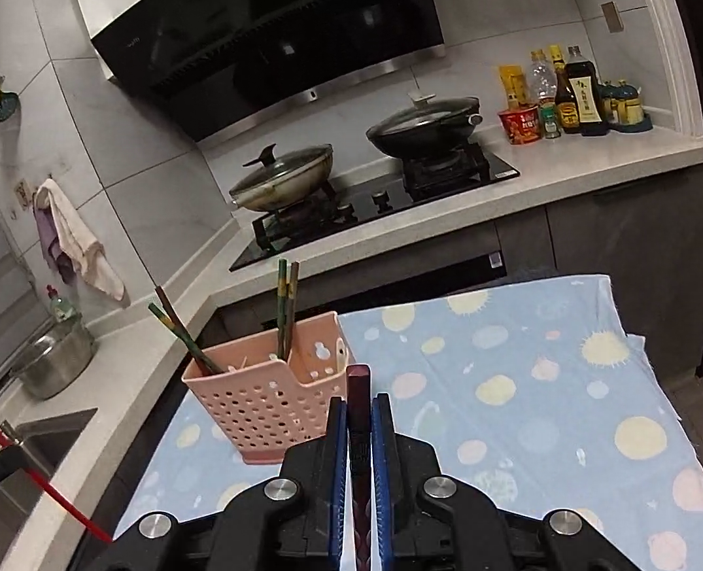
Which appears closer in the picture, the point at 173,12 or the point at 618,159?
the point at 618,159

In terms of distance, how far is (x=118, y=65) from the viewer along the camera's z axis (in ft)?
2.913

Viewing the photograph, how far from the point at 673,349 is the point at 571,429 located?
945 millimetres

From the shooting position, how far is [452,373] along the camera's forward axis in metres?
0.486

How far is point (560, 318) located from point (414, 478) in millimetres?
490

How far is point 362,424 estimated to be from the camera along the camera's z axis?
0.357 feet

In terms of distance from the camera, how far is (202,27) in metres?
0.859

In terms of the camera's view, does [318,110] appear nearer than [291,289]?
No

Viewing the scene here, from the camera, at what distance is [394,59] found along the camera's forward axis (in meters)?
1.121

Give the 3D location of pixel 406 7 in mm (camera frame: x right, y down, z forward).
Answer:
(151, -802, 959)

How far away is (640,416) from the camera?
0.311 meters

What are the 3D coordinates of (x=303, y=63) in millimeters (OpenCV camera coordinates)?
(-150, -682, 1107)

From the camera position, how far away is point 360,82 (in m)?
1.181

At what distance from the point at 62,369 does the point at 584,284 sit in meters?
1.109

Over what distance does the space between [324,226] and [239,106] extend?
54.9 centimetres

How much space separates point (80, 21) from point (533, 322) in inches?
53.71

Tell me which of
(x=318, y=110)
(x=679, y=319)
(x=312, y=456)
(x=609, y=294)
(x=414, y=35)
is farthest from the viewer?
(x=318, y=110)

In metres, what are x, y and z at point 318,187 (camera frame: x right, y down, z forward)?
(-0.092, -0.276, 1.117)

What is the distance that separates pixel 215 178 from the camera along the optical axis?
141.6 cm

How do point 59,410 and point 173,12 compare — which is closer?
point 59,410

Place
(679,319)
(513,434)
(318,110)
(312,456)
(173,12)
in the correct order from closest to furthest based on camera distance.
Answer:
(312,456), (513,434), (173,12), (679,319), (318,110)

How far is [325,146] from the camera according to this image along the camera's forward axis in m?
1.101

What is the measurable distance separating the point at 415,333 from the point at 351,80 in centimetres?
93.7
